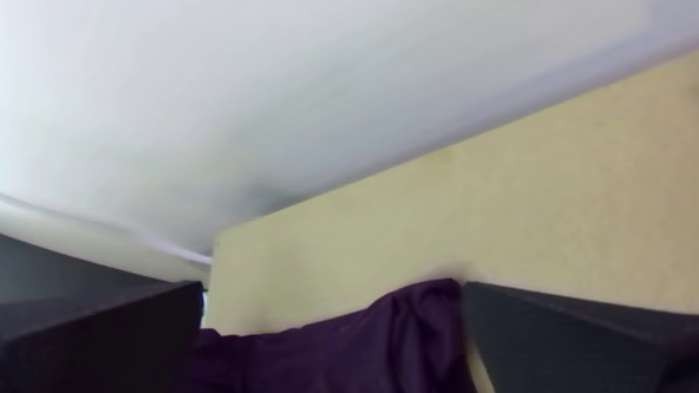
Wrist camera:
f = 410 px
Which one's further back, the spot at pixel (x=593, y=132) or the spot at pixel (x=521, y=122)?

spot at pixel (x=521, y=122)

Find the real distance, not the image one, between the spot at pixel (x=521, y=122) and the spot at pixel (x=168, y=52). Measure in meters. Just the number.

0.416

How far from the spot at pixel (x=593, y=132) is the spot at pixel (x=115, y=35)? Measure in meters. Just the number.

0.531

